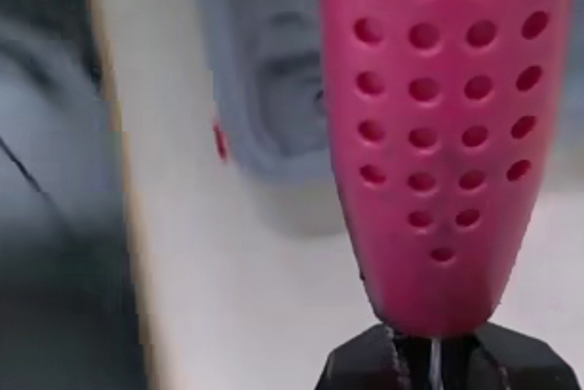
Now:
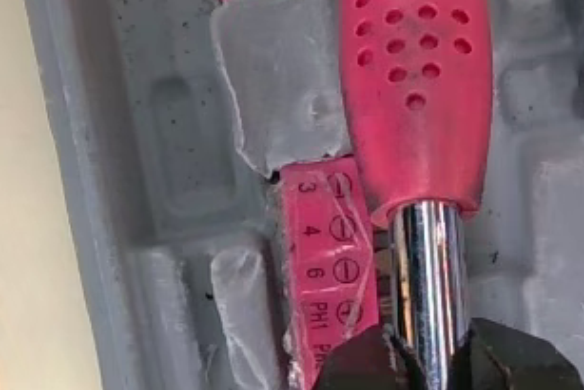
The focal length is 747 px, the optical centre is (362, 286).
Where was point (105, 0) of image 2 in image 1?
out of view
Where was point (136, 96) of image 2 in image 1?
out of view
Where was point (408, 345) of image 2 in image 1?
on the gripper
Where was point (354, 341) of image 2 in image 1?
on the gripper
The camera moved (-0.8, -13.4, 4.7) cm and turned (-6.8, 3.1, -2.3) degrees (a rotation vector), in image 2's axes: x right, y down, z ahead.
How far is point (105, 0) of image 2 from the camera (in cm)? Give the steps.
Same point in image 1: out of view, so can't triangulate
Depth ~ 14.5 cm
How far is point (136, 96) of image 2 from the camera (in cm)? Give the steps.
Same point in image 1: out of view, so can't triangulate
Depth ~ 14.7 cm
